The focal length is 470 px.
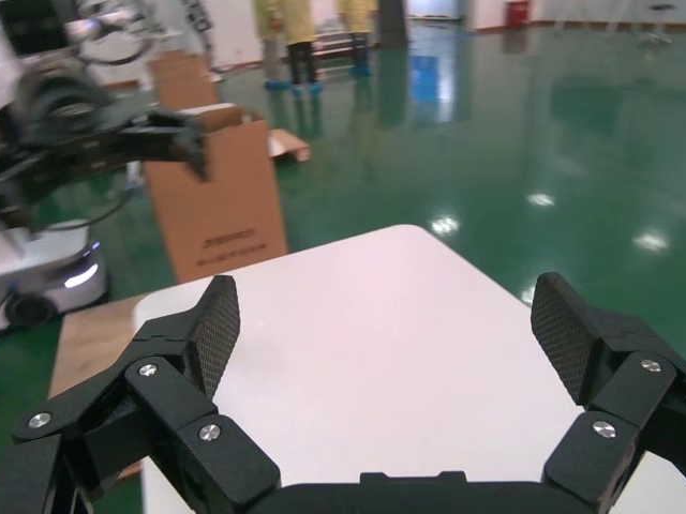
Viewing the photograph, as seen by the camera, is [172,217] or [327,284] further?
[172,217]

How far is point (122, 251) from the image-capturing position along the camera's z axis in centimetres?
272.2

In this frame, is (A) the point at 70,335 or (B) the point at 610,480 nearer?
(B) the point at 610,480

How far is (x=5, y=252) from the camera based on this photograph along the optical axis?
82.53 inches

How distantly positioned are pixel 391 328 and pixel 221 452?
0.649 m

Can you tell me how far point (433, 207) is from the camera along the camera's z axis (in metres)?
2.825

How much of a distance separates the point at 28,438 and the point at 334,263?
2.642ft

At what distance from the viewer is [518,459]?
0.504 meters

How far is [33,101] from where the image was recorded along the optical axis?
35.4cm

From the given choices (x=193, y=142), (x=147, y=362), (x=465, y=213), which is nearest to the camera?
(x=147, y=362)

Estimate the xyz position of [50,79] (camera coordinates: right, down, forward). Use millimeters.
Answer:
(-221, -134, 360)

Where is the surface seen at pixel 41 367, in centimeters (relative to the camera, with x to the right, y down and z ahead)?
(-123.4, 45.4, 193.6)

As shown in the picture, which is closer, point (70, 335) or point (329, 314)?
point (329, 314)

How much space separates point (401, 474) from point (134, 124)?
0.434 m

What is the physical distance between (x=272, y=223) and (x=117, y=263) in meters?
1.334

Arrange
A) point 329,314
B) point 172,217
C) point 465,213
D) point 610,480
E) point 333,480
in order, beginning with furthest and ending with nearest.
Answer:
point 465,213, point 172,217, point 329,314, point 333,480, point 610,480

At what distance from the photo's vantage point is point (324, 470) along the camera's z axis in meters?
0.527

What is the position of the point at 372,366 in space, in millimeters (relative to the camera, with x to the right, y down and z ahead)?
(41, 154, 651)

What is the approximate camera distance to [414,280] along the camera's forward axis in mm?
809

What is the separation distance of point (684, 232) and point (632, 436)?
109.51 inches

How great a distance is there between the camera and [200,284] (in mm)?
853

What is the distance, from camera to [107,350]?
1821 mm

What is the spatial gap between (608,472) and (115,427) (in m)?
0.090
